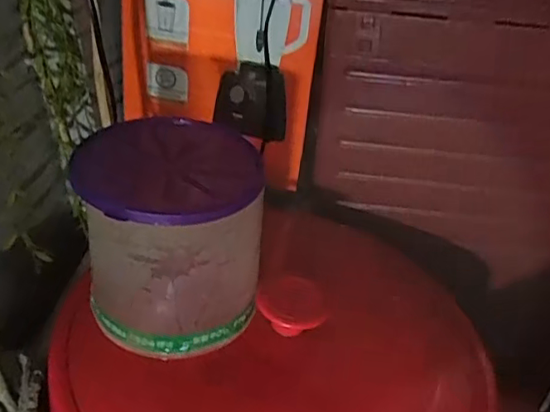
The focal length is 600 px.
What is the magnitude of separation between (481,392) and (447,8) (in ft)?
1.133

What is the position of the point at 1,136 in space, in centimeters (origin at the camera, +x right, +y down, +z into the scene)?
(-24.0, -6.1, 53.1)

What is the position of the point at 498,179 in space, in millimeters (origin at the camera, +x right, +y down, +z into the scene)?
(253, -30, 674)

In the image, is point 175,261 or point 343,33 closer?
point 175,261

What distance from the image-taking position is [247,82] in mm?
691

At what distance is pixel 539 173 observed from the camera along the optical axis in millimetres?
661

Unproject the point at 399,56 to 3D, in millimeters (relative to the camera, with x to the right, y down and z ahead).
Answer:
(135, -162, 648)

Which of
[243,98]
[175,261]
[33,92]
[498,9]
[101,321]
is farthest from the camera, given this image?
[243,98]

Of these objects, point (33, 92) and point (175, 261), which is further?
point (33, 92)

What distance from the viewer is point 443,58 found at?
626 mm

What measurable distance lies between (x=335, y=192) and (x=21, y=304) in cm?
36.6

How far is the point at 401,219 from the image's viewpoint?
2.403 ft

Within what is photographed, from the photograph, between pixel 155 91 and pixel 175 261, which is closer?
pixel 175 261

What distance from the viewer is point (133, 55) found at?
0.701m

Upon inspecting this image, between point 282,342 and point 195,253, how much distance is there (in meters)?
0.114

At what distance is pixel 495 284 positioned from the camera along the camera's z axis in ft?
2.573

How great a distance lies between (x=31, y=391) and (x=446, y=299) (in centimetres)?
36.8

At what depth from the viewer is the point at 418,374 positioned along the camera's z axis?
49.2 centimetres

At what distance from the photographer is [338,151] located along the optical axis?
682 mm

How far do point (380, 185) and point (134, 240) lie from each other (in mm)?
362

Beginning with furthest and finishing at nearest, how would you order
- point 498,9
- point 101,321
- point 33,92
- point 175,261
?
point 33,92 > point 498,9 > point 101,321 > point 175,261

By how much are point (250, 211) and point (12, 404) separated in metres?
0.230

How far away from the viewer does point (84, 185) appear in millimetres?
416
